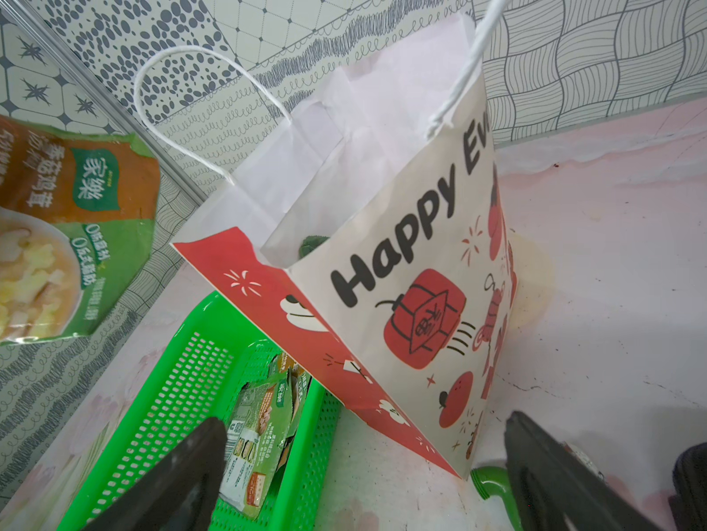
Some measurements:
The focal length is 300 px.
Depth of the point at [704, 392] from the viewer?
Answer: 222 mm.
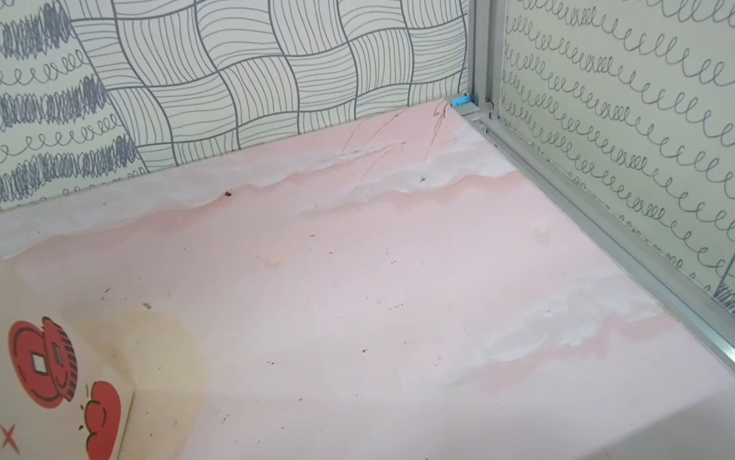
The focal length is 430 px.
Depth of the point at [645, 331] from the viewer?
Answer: 228 mm.
